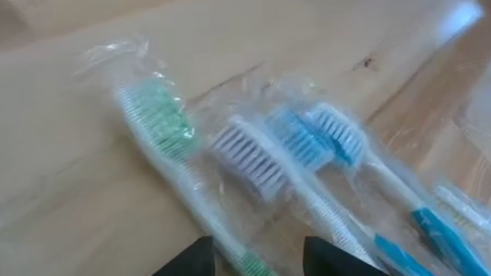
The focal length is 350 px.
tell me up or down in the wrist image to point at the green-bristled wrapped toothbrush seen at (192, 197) up
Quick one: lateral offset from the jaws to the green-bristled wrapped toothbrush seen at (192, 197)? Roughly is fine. left: 2 cm
